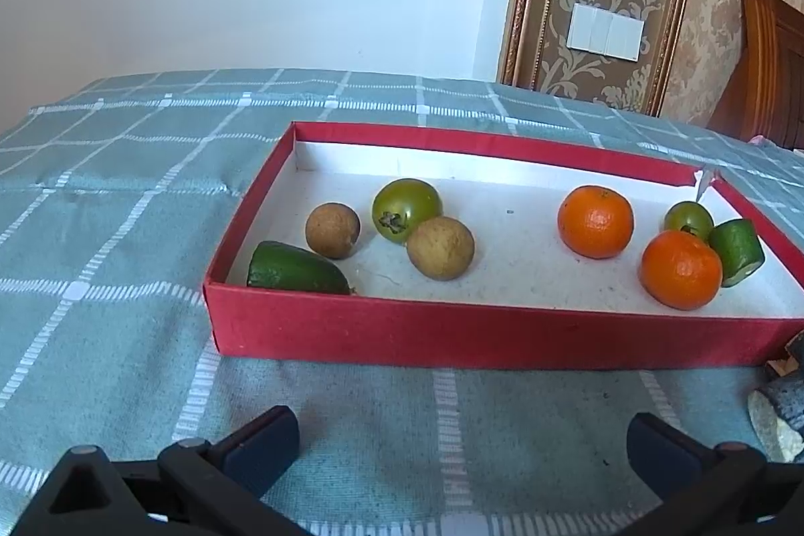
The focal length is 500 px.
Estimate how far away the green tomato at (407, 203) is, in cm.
23.9
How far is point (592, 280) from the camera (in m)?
0.25
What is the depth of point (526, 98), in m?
0.57
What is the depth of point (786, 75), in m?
0.98
